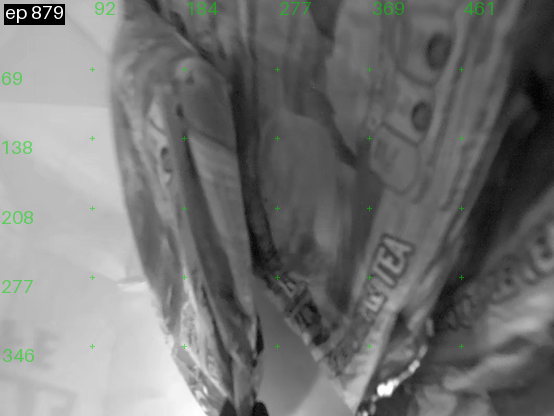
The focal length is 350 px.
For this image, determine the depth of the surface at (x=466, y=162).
6.4cm
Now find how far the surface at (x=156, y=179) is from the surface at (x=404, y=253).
6.1cm
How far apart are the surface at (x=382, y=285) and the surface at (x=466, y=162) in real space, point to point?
3.2cm
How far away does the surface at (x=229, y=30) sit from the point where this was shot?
9.2cm
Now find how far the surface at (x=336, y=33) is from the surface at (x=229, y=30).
3.2cm
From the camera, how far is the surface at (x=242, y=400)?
8.4cm
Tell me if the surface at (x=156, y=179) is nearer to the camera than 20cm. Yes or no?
yes
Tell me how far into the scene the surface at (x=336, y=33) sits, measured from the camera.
7.4cm
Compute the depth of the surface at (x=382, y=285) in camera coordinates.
8.4cm
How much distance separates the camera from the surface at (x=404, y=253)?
7.8cm
